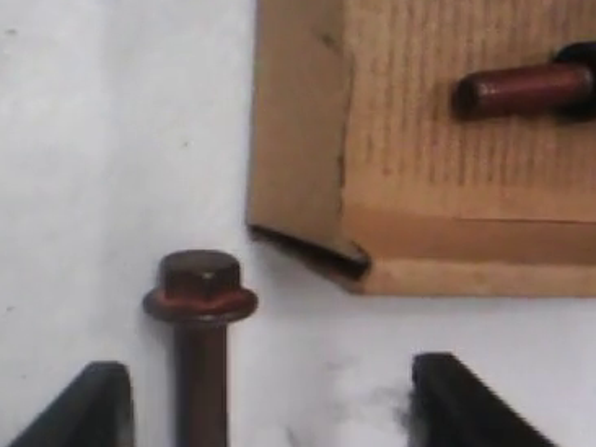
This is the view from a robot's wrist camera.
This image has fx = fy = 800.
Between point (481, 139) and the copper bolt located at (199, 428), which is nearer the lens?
copper bolt located at (199, 428)
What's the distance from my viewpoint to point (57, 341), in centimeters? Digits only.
14.3
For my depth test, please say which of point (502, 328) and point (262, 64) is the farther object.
point (502, 328)
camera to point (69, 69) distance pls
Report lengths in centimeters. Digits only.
13.8
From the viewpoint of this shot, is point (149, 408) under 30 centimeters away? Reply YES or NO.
YES.
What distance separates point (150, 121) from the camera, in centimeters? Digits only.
14.6
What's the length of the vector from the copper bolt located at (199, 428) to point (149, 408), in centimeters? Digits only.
1.2
